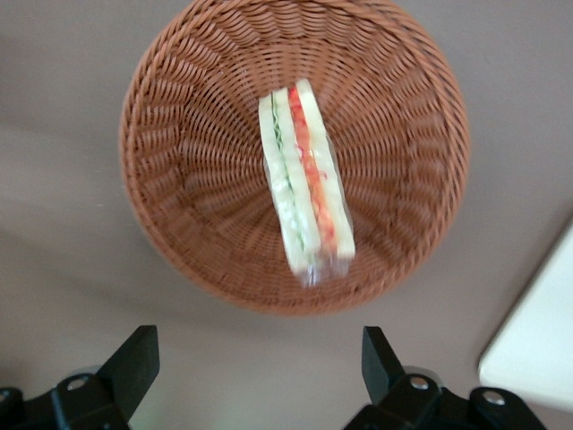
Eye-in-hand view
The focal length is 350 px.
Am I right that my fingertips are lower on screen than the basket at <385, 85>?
yes
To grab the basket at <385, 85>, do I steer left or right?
right
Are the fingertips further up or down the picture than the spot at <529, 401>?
up
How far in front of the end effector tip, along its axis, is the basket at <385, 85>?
6.2 inches
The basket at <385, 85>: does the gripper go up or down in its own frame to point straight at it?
up
